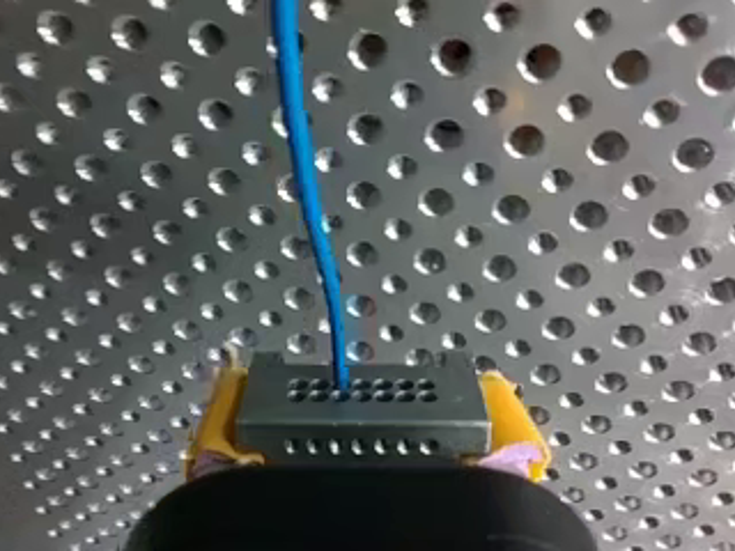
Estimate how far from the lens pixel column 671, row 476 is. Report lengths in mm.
roughly 242 mm
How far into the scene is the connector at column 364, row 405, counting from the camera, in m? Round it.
roughly 0.11 m
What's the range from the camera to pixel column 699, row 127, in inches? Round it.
roughly 7 in
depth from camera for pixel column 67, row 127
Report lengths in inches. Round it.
roughly 8 in
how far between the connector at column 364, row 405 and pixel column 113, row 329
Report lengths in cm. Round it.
roughly 15 cm
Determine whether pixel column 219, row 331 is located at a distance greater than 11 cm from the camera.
yes
